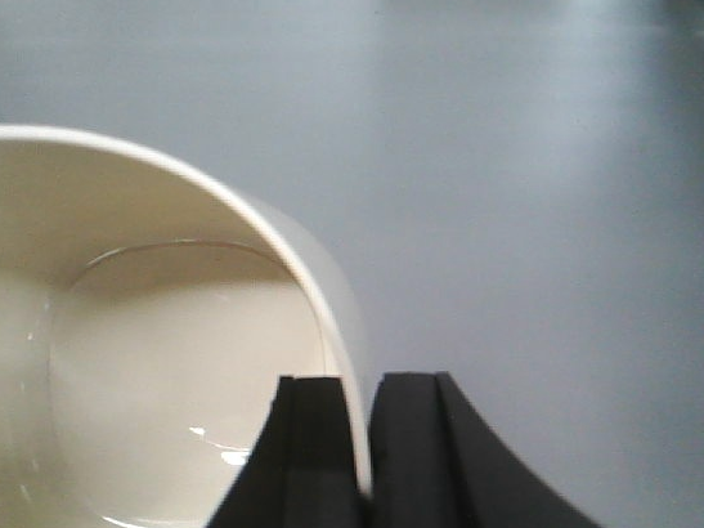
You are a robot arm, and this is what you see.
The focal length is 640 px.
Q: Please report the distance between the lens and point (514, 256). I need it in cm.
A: 138.1 cm
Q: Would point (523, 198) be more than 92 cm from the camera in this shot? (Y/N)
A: Y
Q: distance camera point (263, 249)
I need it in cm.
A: 17.0 cm
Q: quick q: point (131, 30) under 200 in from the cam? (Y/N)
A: Y
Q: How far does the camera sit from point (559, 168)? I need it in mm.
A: 1565 mm
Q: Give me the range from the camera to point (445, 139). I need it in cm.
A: 166.9 cm
